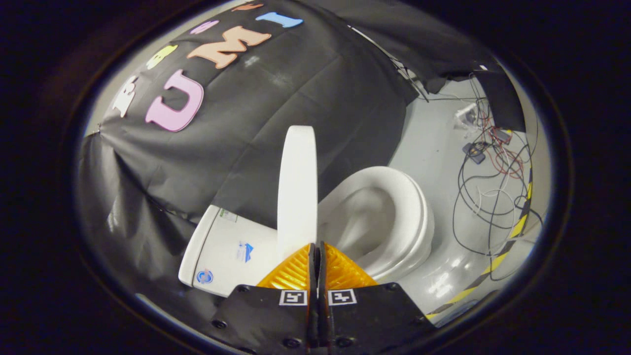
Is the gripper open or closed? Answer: The gripper is closed.
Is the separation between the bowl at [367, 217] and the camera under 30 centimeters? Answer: Nope
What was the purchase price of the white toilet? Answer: The price of the toilet cannot be determined from the photo.
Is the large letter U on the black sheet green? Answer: No, it is pinkish purple.
